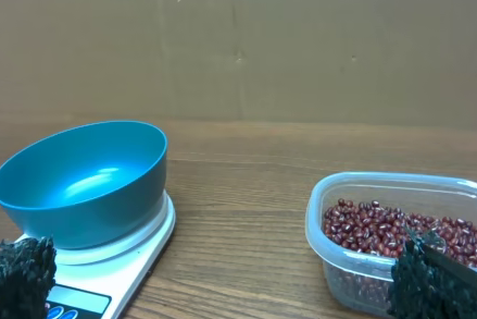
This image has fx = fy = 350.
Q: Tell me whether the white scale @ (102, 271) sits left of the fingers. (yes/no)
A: yes
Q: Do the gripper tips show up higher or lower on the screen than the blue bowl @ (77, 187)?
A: lower
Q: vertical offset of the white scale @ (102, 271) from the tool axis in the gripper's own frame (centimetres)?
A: down by 17.9 cm
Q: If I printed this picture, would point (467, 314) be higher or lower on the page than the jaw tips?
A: lower
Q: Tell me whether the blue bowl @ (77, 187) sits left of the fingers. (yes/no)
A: yes
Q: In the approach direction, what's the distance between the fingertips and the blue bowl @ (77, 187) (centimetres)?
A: 27.2 cm
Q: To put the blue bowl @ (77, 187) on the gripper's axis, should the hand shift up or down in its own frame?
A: down
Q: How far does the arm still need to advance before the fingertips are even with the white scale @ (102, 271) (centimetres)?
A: 16.3 cm
